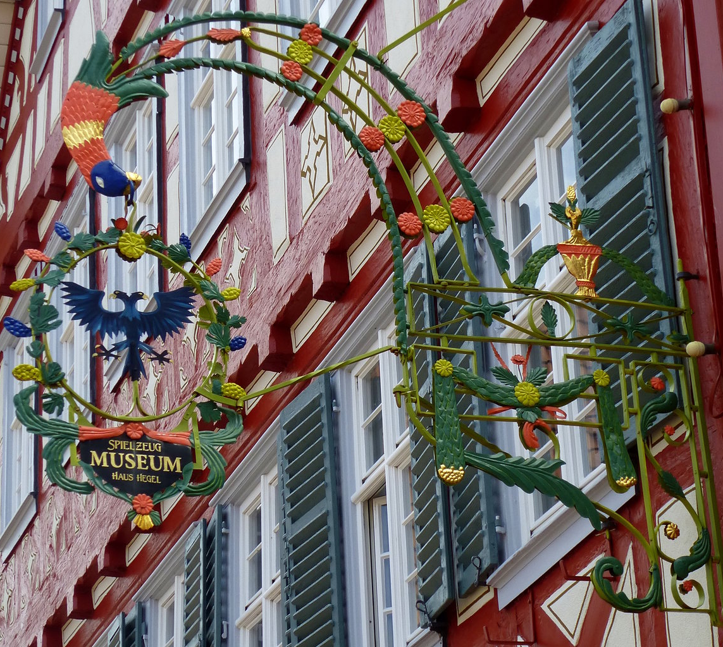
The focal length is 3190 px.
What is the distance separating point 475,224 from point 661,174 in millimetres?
2687

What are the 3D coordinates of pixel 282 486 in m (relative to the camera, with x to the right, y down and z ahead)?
(-0.42, 0.86, 16.89)

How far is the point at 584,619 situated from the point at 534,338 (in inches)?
46.6

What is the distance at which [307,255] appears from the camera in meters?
17.0

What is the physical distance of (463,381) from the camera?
9884 millimetres

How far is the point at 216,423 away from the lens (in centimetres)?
1864

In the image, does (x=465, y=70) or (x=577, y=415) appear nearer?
(x=577, y=415)

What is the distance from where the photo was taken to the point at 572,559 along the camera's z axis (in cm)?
1160

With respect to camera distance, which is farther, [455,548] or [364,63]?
[364,63]

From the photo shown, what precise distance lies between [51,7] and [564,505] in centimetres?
2061

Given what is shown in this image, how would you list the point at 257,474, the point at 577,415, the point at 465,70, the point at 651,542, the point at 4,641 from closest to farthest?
the point at 651,542, the point at 577,415, the point at 465,70, the point at 257,474, the point at 4,641

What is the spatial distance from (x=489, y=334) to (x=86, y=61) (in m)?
3.67

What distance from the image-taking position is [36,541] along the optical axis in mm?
27467

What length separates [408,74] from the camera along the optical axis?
15.3 metres

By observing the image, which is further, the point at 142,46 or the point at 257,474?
the point at 257,474

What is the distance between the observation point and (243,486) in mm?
18924

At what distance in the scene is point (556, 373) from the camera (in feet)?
40.7

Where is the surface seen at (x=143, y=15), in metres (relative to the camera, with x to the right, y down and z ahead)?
(-1.68, -2.36, 24.52)

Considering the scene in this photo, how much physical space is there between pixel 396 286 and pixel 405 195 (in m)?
4.98

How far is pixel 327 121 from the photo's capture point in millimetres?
16964

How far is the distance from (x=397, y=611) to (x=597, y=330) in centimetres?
334

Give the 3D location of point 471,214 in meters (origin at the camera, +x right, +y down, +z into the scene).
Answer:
(0.36, -0.36, 10.58)

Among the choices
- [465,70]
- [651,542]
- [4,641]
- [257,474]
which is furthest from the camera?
[4,641]
